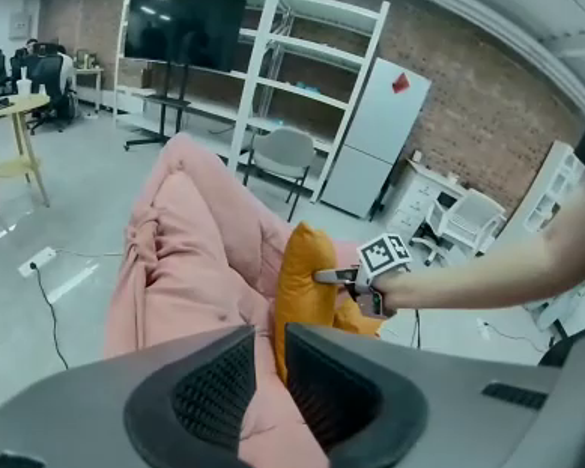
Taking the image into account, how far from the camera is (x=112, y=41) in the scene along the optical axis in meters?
2.15

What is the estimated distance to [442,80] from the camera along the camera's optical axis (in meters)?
1.93

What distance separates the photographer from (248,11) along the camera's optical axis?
6.184 feet

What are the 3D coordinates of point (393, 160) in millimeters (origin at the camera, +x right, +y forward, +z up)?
(944, 1977, 670)

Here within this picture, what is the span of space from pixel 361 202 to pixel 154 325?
7.502 feet

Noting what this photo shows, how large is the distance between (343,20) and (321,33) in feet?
1.15

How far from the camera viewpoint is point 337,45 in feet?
6.50

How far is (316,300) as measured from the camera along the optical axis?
50.1 cm

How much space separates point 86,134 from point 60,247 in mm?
2060

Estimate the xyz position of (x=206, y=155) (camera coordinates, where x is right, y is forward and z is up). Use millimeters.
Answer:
(-167, 409, 154)

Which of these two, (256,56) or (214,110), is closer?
(256,56)

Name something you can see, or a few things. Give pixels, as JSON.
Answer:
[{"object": "small table", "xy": [18, 134]}]

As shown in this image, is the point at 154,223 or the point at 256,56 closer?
the point at 154,223

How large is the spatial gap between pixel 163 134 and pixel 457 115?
10.966ft

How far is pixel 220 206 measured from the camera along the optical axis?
16.89 inches

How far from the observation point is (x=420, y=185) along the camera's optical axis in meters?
2.08

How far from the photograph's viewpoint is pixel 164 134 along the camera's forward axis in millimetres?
2278

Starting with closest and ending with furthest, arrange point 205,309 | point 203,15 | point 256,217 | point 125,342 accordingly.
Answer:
1. point 125,342
2. point 205,309
3. point 256,217
4. point 203,15
